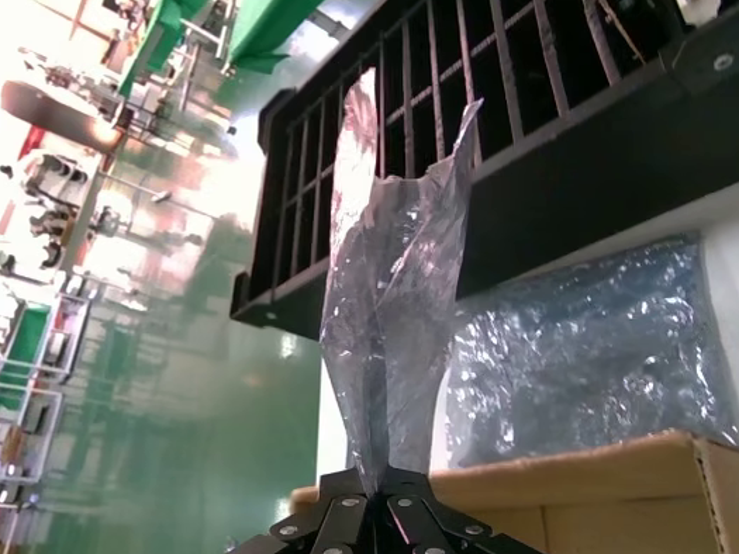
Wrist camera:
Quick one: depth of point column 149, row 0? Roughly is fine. 222 inches
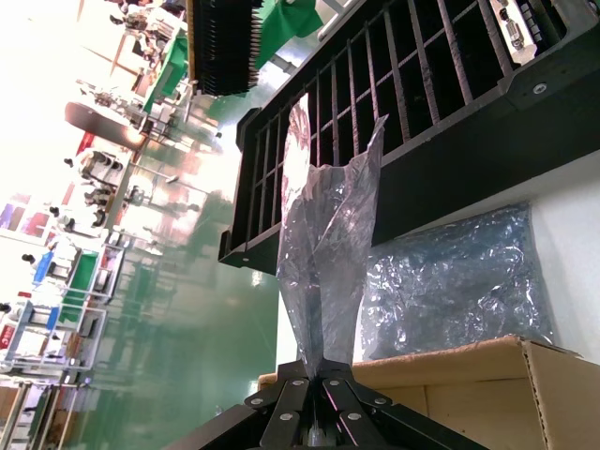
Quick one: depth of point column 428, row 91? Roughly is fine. 16 inches
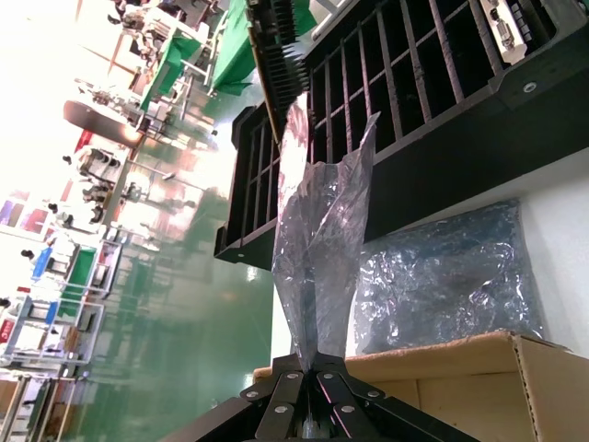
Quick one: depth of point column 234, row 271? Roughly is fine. 118 inches
